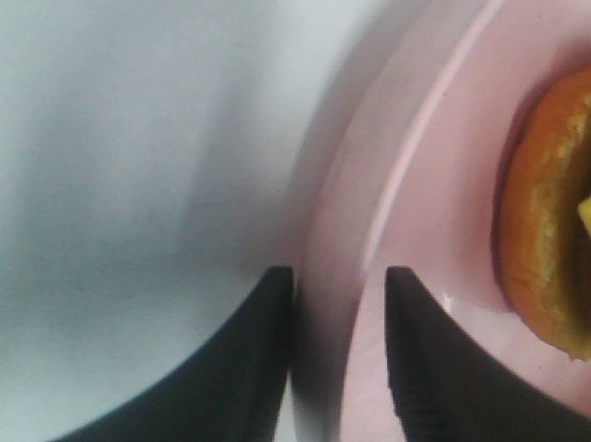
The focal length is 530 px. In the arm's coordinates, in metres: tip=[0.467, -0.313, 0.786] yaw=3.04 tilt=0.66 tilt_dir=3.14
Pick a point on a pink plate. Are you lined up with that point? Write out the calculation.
Pink plate: pixel (409, 199)
Where the gripper would land, going straight down: (292, 270)
Offset right in the image ~ 0.032 m
Offset up in the image ~ 0.015 m
Image right, in the arm's axes = (cos(yaw), sin(yaw)) = (cos(3.04), sin(3.04)) = (-0.995, 0.101)
Image up, in the arm's axes = (-sin(yaw), cos(yaw)) = (-0.101, -0.995)
Move = offset right * image right + offset up * image up = 0.032 * (-0.995, 0.101) + 0.015 * (-0.101, -0.995) = (-0.033, -0.012) m
Target = tip + move = (0.467, -0.313) + (-0.033, -0.012) = (0.434, -0.325) m
Distance to move = sqrt((-0.033)**2 + (-0.012)**2) = 0.035 m
Lined up (within 0.02 m)? 0.035 >= 0.02, so no
